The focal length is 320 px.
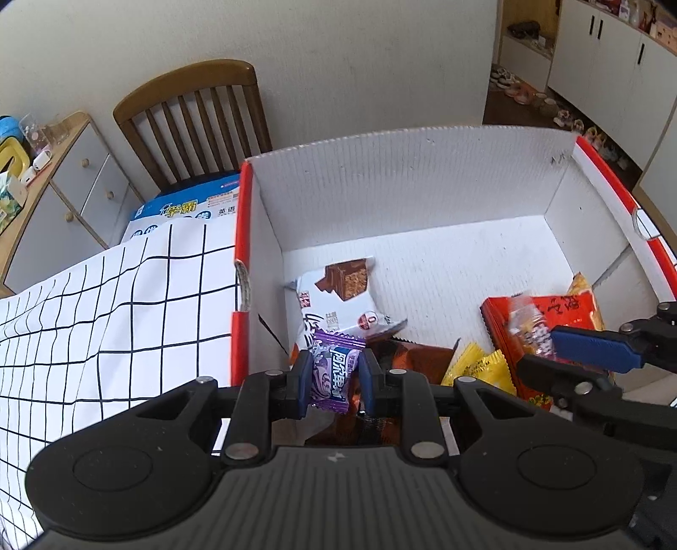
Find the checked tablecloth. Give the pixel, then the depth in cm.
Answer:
[106,317], 26.8 cm

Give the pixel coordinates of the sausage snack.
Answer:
(529,326)

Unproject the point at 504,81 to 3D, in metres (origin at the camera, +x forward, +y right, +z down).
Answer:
(1.834, 1.326, -1.565)

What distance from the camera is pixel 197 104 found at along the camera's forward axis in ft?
2.365

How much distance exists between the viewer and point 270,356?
0.571ft

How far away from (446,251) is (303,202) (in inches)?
5.16

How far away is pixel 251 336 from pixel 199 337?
0.130 metres

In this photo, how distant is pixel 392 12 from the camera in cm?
62.9

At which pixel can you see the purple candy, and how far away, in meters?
(334, 368), 0.145 meters

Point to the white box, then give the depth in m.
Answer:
(406,182), 0.232 m

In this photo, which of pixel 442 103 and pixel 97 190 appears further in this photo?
pixel 442 103

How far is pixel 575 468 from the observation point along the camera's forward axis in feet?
0.139

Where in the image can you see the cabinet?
[601, 64]

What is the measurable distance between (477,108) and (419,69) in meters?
0.304

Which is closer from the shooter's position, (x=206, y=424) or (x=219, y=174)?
(x=206, y=424)

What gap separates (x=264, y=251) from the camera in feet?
0.681

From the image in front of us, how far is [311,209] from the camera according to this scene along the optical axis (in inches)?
9.61

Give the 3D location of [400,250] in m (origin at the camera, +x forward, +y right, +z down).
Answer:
(0.273, 0.058, -0.028)

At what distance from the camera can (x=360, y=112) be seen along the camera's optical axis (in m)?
0.906

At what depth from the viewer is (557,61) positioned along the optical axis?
1.374 metres

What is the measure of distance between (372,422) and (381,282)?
0.413 ft

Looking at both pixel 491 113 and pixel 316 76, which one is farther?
pixel 491 113
